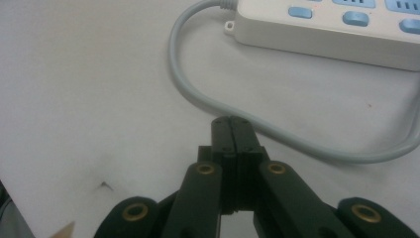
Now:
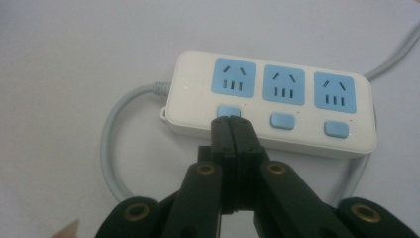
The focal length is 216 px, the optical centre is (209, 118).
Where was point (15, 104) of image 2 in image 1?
[83, 18]
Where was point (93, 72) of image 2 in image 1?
out of view
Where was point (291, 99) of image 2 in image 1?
[362, 3]
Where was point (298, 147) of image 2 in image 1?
[372, 46]
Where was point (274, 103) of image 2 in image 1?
[345, 6]
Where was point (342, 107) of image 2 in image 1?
[415, 10]
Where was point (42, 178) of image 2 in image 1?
[107, 74]
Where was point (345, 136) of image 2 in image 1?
out of view
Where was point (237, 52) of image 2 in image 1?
out of view
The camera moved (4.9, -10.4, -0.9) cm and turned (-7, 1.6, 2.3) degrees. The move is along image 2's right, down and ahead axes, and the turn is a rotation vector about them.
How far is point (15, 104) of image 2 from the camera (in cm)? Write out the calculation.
Match in image 1: (83, 18)
Lens distortion: small
With the camera's turn undone = (83, 18) rotated by (7, -1.6, -2.3) degrees = (61, -12)
Shift in y = -12 - 104 = -116 px
Pixels from centre = -12 - 118 = -130 px
Depth = (focal length * move down - pixels from centre * move ahead) / shift = (216 * (-10.4) - (-130) * (-0.9)) / (-116) = (-2246.4 - 117) / (-116) = -2363.4 / (-116) = 20.4 cm
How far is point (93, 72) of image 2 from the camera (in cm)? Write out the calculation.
Match in image 1: out of view, so can't triangulate
Estimated depth ~ 21.2 cm
